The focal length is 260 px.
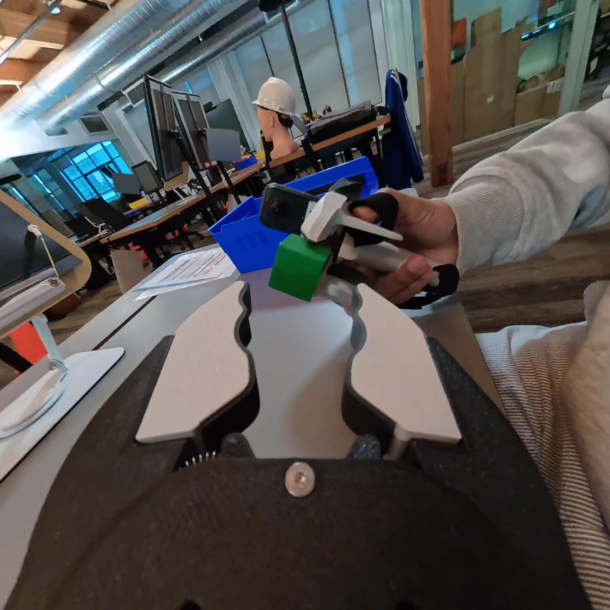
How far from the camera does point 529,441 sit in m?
0.200

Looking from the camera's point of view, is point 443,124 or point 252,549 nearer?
point 252,549

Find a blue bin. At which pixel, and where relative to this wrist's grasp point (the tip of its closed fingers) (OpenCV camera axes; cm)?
(244, 237), offset (-10.6, -11.0, 31.2)

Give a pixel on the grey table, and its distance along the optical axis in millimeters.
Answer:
(99, 333), 524 millimeters

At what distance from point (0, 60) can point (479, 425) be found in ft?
20.472

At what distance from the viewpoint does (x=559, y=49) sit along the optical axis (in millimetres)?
3134

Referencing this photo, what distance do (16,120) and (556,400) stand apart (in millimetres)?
7945

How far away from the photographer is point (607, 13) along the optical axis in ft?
9.855

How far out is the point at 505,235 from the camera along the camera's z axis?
25.7 cm

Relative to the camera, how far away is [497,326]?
1.076 meters

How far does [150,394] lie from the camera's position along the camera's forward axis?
0.071 metres

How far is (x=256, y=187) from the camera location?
3.778 metres

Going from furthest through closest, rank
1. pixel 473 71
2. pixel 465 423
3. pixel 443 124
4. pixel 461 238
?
pixel 473 71 > pixel 443 124 > pixel 461 238 > pixel 465 423

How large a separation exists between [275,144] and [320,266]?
1.804 metres

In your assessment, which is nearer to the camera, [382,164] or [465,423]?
[465,423]

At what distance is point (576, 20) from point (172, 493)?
4.342 meters

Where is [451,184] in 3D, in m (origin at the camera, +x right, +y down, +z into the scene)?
(1.442, -1.182, 2.516)

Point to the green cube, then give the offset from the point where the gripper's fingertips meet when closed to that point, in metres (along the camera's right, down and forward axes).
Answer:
(298, 272), offset (-0.002, -0.008, -0.011)

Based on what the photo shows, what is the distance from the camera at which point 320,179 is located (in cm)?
55.2

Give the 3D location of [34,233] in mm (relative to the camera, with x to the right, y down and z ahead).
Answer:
(-365, -96, 345)
